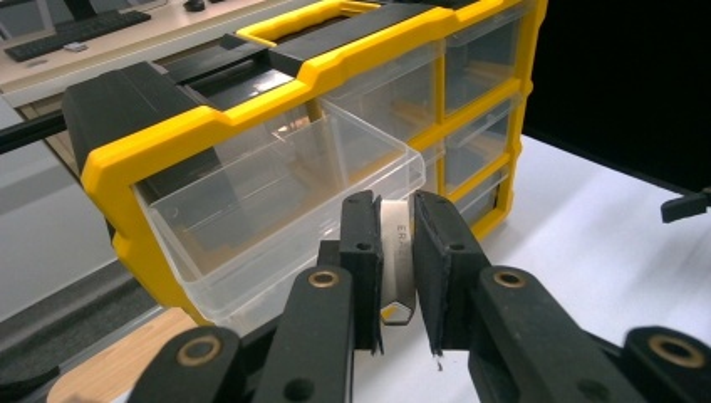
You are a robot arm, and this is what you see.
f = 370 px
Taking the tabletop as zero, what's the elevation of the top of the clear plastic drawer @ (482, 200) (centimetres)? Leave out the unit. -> 9.7
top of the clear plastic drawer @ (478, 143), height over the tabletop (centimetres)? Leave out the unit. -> 19.1
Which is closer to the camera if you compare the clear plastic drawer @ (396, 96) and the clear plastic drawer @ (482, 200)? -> clear plastic drawer @ (396, 96)
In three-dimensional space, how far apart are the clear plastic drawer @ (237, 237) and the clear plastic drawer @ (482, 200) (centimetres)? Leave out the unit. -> 34.2
